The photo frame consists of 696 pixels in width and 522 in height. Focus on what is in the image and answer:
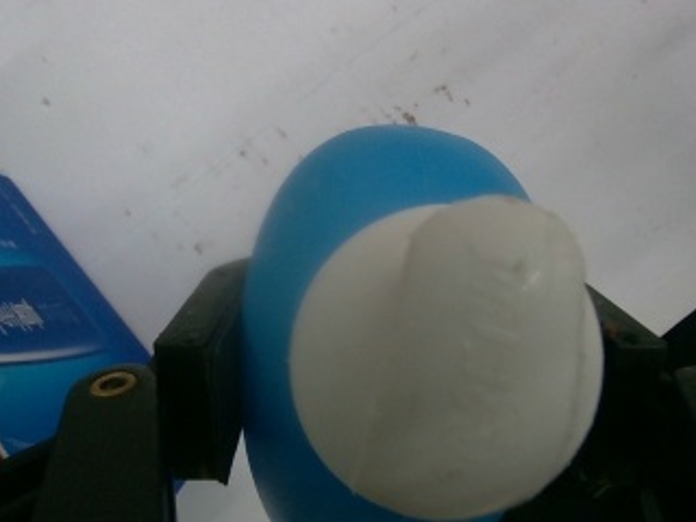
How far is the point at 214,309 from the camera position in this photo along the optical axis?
8.1 centimetres

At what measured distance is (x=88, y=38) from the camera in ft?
1.124

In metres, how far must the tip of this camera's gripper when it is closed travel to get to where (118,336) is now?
0.262

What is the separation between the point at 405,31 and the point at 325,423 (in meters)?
0.347

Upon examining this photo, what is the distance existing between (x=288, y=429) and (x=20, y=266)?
0.267 m

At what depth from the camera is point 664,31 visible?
1.164 ft

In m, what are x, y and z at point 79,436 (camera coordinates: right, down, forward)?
(-0.034, 0.022, 0.058)

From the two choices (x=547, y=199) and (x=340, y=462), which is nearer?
(x=340, y=462)

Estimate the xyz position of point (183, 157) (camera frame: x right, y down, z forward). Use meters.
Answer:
(-0.120, -0.075, 0.342)

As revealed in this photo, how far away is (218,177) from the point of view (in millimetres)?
342

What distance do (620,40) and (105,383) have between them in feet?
1.363

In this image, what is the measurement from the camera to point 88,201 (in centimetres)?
33.9

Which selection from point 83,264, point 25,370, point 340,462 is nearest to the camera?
point 340,462

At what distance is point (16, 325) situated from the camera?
230 mm

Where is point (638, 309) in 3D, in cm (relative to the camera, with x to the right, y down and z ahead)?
(21.5, 3.6, 35.1)

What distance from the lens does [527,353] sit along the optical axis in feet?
0.189

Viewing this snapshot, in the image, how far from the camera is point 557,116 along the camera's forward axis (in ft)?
1.154

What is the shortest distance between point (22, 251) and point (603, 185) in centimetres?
39.7

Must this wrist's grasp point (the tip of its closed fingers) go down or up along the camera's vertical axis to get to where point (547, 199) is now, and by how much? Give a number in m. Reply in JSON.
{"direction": "up", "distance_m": 0.053}

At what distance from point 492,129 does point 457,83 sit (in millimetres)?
42

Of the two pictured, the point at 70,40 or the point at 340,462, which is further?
the point at 70,40

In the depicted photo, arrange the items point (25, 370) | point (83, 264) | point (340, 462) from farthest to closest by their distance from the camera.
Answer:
1. point (83, 264)
2. point (25, 370)
3. point (340, 462)

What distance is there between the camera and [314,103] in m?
0.346

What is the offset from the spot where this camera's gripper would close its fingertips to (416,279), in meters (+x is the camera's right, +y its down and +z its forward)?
(0.001, -0.005, -0.055)

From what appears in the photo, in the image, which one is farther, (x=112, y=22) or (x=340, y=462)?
(x=112, y=22)

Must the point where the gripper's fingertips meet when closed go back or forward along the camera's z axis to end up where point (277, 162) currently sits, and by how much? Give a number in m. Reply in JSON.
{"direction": "forward", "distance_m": 0.230}
